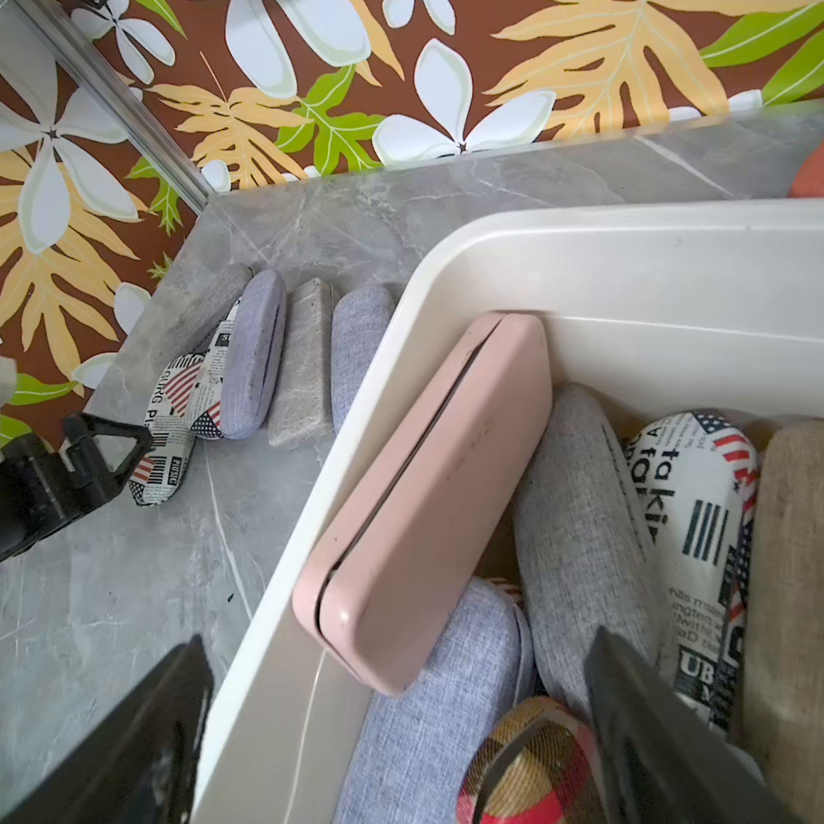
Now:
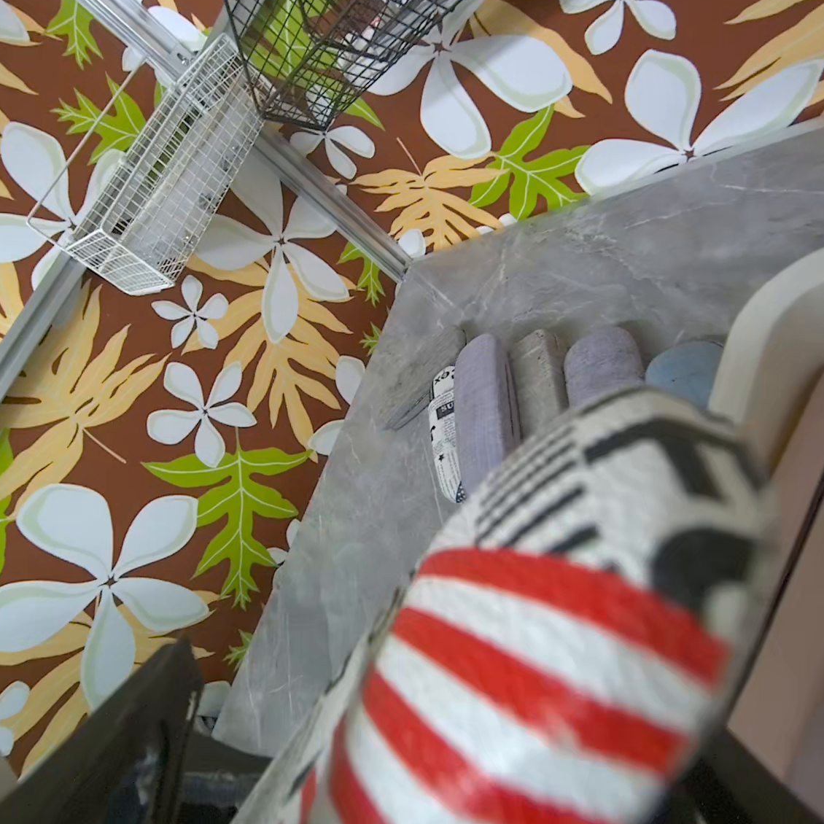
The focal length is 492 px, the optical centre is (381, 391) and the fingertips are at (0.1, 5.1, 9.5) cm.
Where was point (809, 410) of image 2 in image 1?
[456, 347]
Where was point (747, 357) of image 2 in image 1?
[415, 300]
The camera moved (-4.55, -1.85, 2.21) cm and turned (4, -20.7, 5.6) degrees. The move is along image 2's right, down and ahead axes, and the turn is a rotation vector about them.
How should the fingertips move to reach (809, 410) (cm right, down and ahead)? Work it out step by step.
Same point in image 1: (456, 347)
Lens distortion: small
With the camera's turn undone = (456, 347) rotated by (-4, 20.7, -5.6) degrees = (653, 361)
Disparity in x = 653 − 809 = -156 px
Pixels from centre = 653 − 381 = 272 px
Depth = (focal length × move right − pixels from centre × move ahead) ÷ disparity = (492 × (-4.55) − 272 × 2.21) ÷ (-156) = (-2238.6 − 601.12) ÷ (-156) = -2839.72 ÷ (-156) = 18.2 cm
Right of the camera = (x − centre x) × depth ÷ focal length = (809 − 381) × 18.2 ÷ 492 = 15.8 cm
Down from the camera = (y − centre y) × depth ÷ focal length = (410 − 391) × 18.2 ÷ 492 = 0.7 cm
Offset = (right, down, depth) − fingertips = (15.8, 0.7, 18.2) − (0.1, 5.1, 9.5) = (15.7, -4.4, 8.7) cm
Between the fingers? no
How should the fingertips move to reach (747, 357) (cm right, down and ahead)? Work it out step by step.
Same point in image 1: (415, 300)
Lens distortion: small
With the camera's turn undone = (415, 300) rotated by (-4, 20.7, -5.6) degrees = (596, 316)
Disparity in x = 596 − 747 = -151 px
Pixels from centre = 596 − 381 = 215 px
Depth = (focal length × move right − pixels from centre × move ahead) ÷ disparity = (492 × (-4.55) − 215 × 2.21) ÷ (-151) = (-2238.6 − 475.15) ÷ (-151) = -2713.75 ÷ (-151) = 18.0 cm
Right of the camera = (x − centre x) × depth ÷ focal length = (747 − 381) × 18.0 ÷ 492 = 13.4 cm
Down from the camera = (y − centre y) × depth ÷ focal length = (357 − 391) × 18.0 ÷ 492 = -1.2 cm
Offset = (right, down, depth) − fingertips = (13.4, -1.2, 18.0) − (0.1, 5.1, 9.5) = (13.3, -6.3, 8.5) cm
Between the fingers? no
